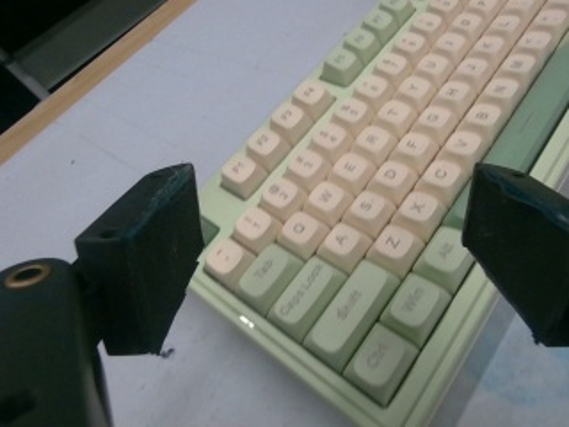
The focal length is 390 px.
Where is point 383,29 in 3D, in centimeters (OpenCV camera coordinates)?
(5.7, -10.6, 21.7)

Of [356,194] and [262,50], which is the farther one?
[262,50]

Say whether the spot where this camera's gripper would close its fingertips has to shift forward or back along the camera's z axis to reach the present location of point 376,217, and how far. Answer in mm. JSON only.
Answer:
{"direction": "forward", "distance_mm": 51}

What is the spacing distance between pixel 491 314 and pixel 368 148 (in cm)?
8.8

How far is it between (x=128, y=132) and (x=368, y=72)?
0.644 ft

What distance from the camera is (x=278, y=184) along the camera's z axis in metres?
0.18

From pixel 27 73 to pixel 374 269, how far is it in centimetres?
161.3

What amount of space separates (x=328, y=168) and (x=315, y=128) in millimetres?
29

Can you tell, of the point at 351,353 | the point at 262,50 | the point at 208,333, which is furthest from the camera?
the point at 262,50

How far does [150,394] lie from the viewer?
18.1cm

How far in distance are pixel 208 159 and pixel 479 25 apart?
18.0 cm

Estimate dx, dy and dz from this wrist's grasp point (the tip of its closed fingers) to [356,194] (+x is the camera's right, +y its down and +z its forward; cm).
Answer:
(2.0, -0.4, 6.6)

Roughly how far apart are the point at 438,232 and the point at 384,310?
0.123ft

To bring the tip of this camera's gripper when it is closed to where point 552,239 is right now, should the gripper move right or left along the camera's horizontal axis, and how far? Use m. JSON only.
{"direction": "right", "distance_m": 0.040}

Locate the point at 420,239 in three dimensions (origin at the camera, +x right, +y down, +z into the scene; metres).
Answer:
(0.054, 0.010, 0.150)

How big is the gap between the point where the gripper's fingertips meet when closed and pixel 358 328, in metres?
0.06

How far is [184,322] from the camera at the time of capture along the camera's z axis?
197 mm

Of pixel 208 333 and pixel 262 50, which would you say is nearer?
pixel 208 333

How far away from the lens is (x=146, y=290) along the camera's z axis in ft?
0.26

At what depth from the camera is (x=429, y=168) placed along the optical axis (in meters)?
0.16

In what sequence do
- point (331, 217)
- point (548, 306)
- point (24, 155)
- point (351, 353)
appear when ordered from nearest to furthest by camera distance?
point (548, 306)
point (351, 353)
point (331, 217)
point (24, 155)

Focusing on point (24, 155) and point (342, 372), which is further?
point (24, 155)

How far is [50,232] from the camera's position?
0.27 metres

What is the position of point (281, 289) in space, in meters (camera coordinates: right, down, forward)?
(-0.001, 0.031, 0.157)

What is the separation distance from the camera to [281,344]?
147 mm

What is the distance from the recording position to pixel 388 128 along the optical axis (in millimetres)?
184

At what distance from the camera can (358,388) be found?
0.13 m
